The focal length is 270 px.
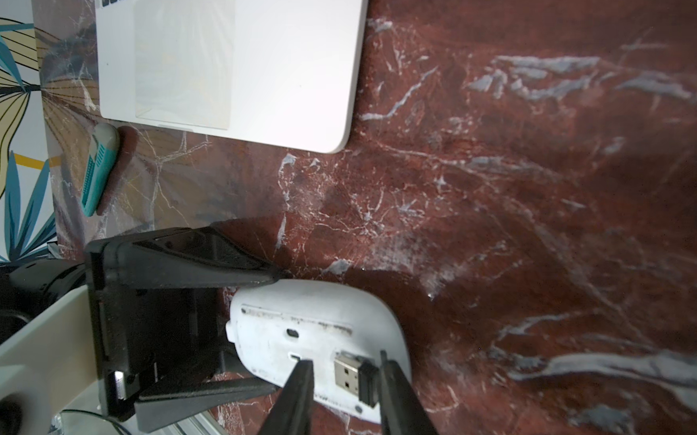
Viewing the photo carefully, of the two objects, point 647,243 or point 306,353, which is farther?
point 306,353

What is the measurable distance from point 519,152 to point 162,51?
0.245 meters

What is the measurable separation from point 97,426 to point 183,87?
55.6cm

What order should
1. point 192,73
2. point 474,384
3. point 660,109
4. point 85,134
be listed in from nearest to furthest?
point 660,109
point 474,384
point 192,73
point 85,134

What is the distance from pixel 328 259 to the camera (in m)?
0.146

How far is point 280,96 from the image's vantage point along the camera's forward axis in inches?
5.52

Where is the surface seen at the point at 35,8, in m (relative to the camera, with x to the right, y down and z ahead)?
(-0.471, -0.294, 0.399)

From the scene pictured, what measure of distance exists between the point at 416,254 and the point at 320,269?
57 mm

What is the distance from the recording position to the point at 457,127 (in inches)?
4.15

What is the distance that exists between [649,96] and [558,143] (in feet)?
0.074

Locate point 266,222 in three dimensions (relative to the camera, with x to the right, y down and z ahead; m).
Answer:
(-0.052, 0.003, 0.170)

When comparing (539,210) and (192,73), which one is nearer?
(539,210)

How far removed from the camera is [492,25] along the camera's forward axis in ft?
0.316

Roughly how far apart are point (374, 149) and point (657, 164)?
91 mm

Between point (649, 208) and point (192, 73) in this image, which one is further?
point (192, 73)

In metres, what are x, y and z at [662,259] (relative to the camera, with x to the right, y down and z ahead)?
(0.092, 0.012, 0.080)

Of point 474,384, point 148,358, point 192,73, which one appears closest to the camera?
point 474,384

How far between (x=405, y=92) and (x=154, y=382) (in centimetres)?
21.4

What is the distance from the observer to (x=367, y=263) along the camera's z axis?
13.4cm

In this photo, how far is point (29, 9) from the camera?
451 mm

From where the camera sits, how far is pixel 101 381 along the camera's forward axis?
150mm

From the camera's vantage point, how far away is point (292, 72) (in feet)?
0.441

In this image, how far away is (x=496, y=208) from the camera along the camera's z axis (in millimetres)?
101
